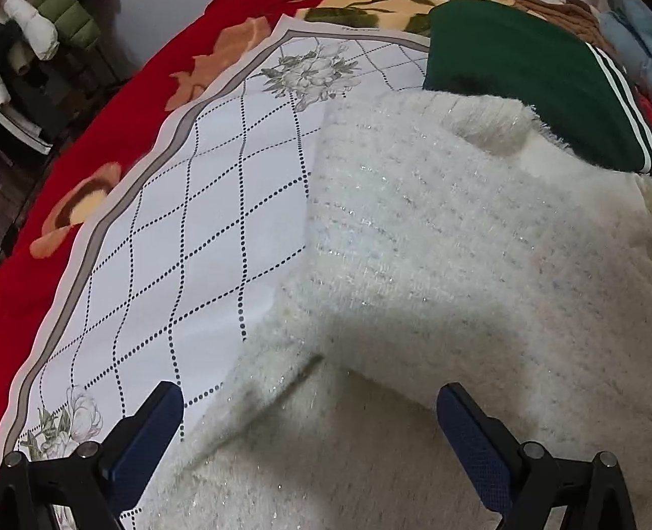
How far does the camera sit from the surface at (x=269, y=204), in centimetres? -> roughly 24.0 centimeters
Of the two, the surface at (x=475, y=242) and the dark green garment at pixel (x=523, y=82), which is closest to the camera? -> the surface at (x=475, y=242)
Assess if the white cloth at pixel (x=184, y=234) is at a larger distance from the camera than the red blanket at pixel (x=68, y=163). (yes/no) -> no
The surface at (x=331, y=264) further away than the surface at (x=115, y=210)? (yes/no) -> no
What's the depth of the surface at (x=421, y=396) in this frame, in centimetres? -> roughly 16.6 centimeters
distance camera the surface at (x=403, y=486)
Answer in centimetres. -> roughly 14.0 centimeters
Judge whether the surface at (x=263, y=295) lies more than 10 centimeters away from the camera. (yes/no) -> yes
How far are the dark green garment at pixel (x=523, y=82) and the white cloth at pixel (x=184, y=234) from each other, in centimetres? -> roughly 34.2 centimeters
